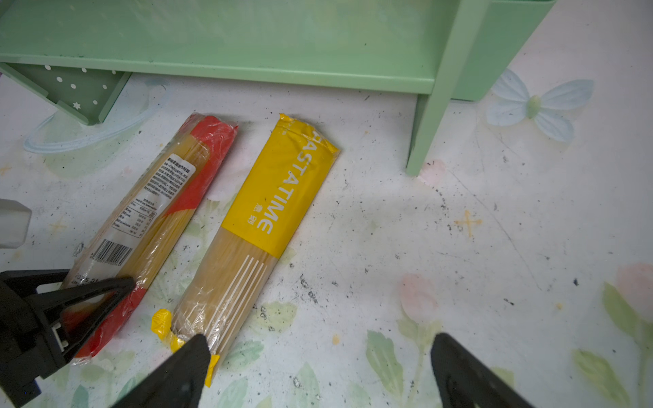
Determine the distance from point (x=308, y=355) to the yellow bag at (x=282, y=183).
16.5 cm.

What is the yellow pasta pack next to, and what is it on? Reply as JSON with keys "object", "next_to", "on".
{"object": "yellow pasta pack", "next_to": "red pasta pack", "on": "white floral-patterned surface"}

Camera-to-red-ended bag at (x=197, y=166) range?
26.9 cm.

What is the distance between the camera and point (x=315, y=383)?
21.6 cm.

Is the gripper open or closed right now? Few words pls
Open, jaws apart

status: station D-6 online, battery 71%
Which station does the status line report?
The status line reports station D-6.

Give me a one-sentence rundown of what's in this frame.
Two packs of dry spaghetti, one with red packaging and one with yellow, lie on a pale floral-patterned surface by a green shelf-like structure, with dark gripper parts at the bottom and left edges.

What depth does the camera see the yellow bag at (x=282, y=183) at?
25.0 cm.

